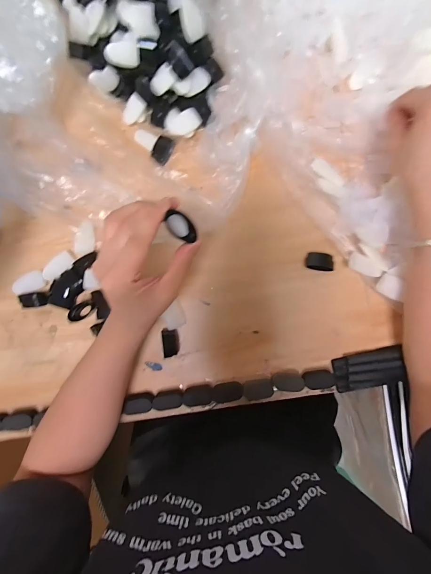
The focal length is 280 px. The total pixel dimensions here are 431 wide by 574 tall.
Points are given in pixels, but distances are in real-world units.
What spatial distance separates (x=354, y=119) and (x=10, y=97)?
38.9cm

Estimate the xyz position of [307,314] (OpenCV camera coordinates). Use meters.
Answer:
(0.116, 0.034, 0.360)

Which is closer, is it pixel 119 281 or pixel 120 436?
pixel 119 281

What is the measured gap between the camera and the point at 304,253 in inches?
13.90

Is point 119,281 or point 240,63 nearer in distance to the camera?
point 119,281

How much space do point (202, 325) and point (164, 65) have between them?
30.1 centimetres

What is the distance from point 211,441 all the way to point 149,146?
42.2 cm

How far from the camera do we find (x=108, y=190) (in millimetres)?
353

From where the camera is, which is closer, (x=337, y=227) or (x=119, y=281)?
(x=119, y=281)

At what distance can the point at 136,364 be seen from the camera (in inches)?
14.47

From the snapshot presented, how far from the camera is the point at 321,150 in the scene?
13.81 inches

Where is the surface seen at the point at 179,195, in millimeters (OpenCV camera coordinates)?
(-46, -117, 359)

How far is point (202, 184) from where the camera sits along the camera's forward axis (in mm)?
353

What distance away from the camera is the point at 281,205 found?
0.344 m

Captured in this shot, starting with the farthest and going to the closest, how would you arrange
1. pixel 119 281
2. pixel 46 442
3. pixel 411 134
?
pixel 46 442 → pixel 411 134 → pixel 119 281

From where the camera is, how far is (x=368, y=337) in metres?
0.350

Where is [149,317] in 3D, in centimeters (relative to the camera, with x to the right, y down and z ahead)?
(-6.3, 2.9, 26.9)

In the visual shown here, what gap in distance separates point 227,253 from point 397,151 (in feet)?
0.676

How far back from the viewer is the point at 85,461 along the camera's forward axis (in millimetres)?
300

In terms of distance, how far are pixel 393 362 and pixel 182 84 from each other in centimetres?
40.9

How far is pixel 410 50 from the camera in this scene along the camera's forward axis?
0.317m

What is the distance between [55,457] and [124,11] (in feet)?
1.558

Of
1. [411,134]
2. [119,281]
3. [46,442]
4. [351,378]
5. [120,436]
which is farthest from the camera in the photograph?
[120,436]
